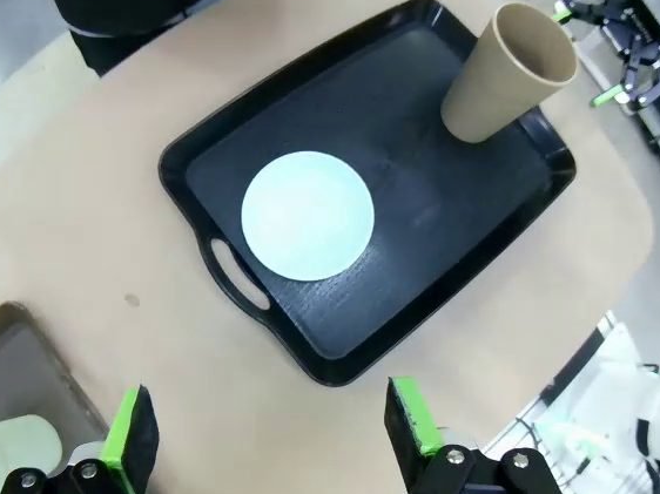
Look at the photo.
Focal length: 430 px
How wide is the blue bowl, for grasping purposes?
115 mm

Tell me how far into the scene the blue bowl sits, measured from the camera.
364 mm

